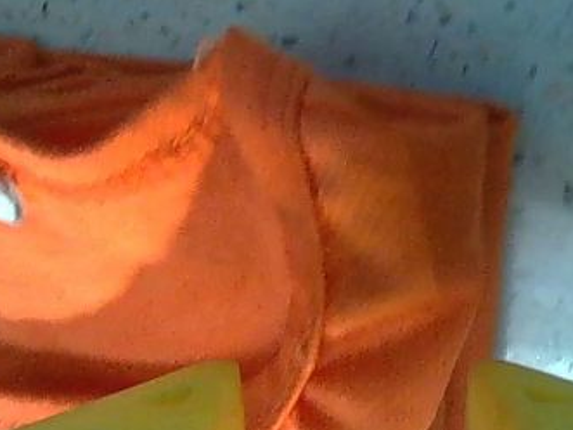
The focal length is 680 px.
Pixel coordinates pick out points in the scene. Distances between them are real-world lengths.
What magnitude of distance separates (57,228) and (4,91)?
0.117 feet

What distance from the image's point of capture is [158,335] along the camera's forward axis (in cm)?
14.1

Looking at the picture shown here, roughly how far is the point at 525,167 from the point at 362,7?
0.127ft

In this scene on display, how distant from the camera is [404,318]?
10.6 centimetres

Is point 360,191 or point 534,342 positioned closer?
point 360,191

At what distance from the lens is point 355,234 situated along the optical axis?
0.101 metres

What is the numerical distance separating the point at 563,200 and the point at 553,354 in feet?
0.099

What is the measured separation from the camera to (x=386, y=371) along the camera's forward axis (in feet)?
0.357

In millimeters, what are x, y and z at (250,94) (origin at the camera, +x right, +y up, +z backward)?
(-5, 18, -100)

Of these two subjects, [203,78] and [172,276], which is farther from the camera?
[172,276]

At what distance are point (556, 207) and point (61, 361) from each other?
0.112 m

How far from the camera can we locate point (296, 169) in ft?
0.326

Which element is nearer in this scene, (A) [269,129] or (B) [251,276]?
(A) [269,129]

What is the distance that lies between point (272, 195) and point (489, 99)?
0.039 m

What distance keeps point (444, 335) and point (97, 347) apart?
0.260 ft

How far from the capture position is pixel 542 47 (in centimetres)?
10.0

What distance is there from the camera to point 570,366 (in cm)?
12.0

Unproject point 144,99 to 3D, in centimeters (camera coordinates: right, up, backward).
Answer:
(-2.7, 2.3, -13.3)

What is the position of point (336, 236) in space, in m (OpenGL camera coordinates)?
(0.008, -0.003, -0.101)

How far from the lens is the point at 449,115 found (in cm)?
10.2

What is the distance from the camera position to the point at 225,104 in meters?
0.104
